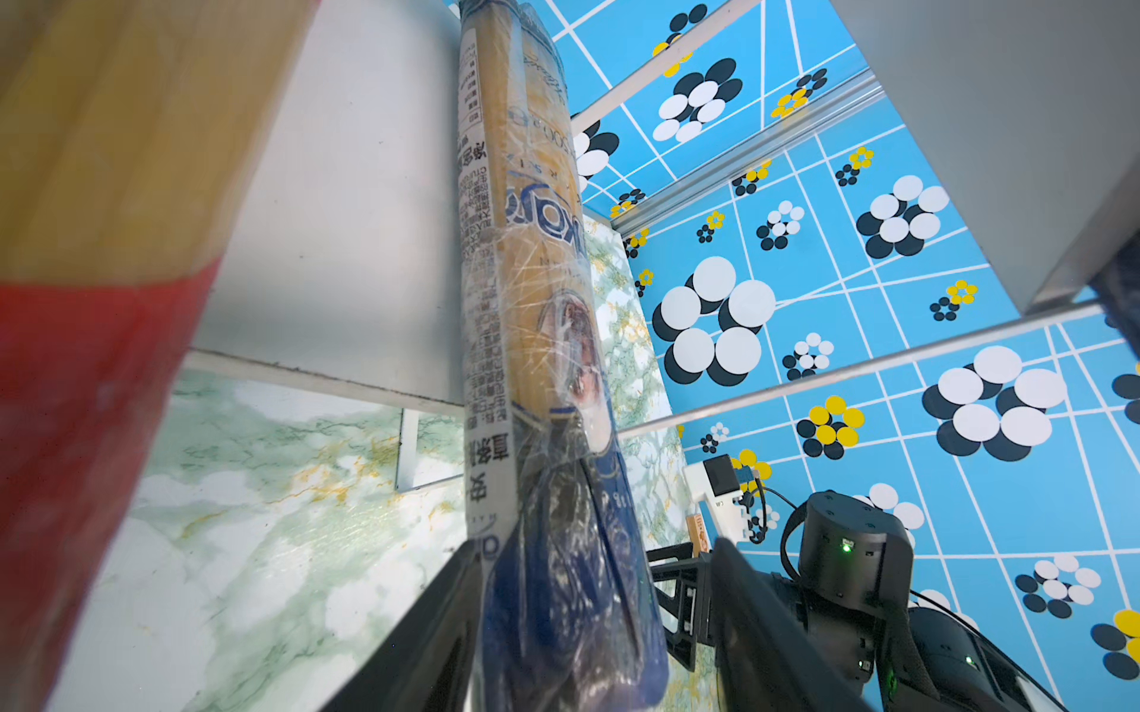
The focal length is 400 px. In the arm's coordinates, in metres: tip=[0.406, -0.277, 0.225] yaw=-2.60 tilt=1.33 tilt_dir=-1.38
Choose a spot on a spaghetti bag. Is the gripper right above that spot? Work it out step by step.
Spaghetti bag: at (536, 295)
Going straight down, the gripper lands at: (539, 568)
Gap right in the picture ≈ -0.017 m
Gap up in the picture ≈ 0.074 m
Picture right, in the arm's axes = (cos(yaw), sin(yaw)) = (cos(-2.60), sin(-2.60)) = (-0.857, -0.516)
Picture up, in the arm's axes = (-sin(yaw), cos(yaw)) = (0.516, -0.857)
Move = gap right * picture right + gap up * picture up = -0.017 * (-0.857, -0.516) + 0.074 * (0.516, -0.857) = (0.053, -0.055) m
Goal = tip + move = (0.406, -0.277) + (0.053, -0.055) = (0.459, -0.332) m
Length of the move = sqrt(0.053^2 + (-0.055)^2) = 0.076 m
Lined up (within 0.02 m)? 0.076 >= 0.02, so no
